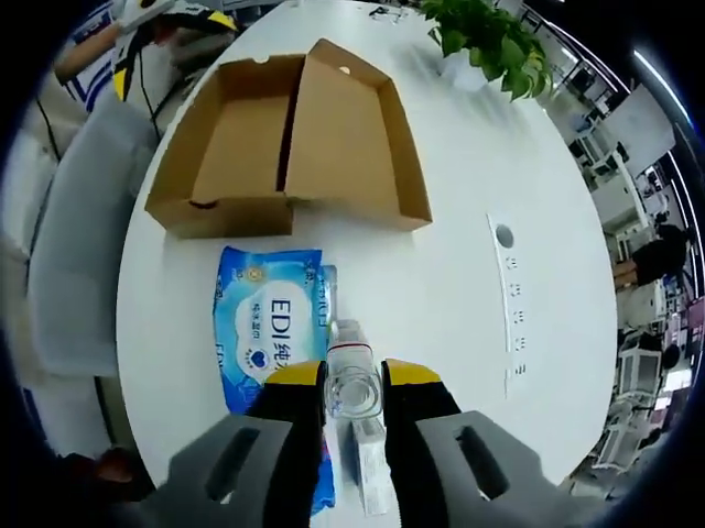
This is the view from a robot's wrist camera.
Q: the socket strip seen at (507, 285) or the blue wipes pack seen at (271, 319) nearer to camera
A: The blue wipes pack.
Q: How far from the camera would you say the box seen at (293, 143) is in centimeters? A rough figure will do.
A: 20 centimeters.
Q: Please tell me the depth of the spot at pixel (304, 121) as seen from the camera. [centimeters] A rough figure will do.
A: 22 centimeters.
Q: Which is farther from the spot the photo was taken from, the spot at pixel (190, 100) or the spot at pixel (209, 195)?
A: The spot at pixel (190, 100).
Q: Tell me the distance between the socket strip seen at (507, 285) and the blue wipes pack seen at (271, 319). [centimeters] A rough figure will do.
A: 32 centimeters.
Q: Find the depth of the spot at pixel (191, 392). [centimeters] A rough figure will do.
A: 19 centimeters.
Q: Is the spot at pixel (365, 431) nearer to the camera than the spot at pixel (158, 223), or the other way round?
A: The spot at pixel (365, 431).
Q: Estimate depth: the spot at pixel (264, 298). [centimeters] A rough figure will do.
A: 20 centimeters.
